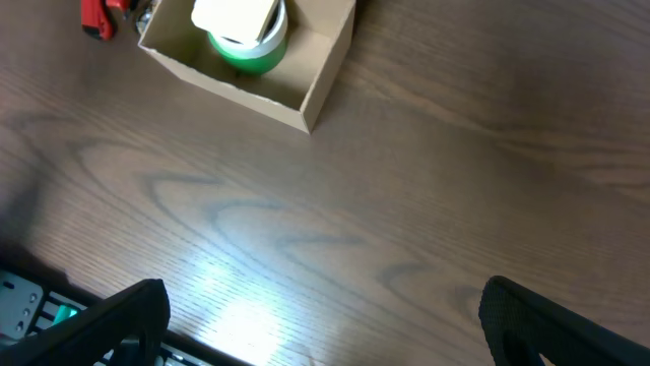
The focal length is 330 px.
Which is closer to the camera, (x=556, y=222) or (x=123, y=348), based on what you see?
(x=123, y=348)

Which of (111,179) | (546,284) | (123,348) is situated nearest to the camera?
(123,348)

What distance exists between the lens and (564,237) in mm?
410

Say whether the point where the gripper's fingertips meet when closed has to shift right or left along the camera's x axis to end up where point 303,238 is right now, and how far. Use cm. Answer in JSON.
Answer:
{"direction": "left", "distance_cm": 2.4}

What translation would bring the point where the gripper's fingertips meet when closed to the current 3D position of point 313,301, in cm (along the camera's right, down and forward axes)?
(-1.1, 11.7, 32.1)

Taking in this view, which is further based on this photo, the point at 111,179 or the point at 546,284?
the point at 111,179

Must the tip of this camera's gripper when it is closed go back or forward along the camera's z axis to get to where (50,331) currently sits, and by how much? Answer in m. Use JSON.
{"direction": "back", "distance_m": 0.032}

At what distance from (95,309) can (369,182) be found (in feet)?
1.21

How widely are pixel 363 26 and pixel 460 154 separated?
8.30 inches

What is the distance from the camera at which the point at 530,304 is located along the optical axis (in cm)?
7.3

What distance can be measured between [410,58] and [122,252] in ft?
1.50

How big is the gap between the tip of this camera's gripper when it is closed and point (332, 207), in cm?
32.8

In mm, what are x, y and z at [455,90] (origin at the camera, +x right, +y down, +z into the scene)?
(174, -118, 427)

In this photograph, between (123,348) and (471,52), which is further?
(471,52)

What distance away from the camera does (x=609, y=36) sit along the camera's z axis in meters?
0.42

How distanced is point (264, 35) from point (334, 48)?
0.263 feet

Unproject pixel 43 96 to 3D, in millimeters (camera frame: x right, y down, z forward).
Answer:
(-383, -117, 448)

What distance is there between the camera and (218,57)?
44.2 cm

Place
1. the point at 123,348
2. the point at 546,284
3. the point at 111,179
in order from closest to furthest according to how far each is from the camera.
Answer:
the point at 123,348, the point at 546,284, the point at 111,179

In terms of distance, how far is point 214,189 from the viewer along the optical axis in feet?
1.41

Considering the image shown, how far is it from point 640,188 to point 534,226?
140 millimetres

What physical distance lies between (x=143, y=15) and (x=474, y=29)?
1.452 ft

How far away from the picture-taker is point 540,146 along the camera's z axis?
1.372ft

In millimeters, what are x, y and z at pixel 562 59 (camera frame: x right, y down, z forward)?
(313, -159, 425)

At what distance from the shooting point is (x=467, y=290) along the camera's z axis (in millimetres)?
410

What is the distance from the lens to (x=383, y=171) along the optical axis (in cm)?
42.4

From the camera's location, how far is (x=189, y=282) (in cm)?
42.3
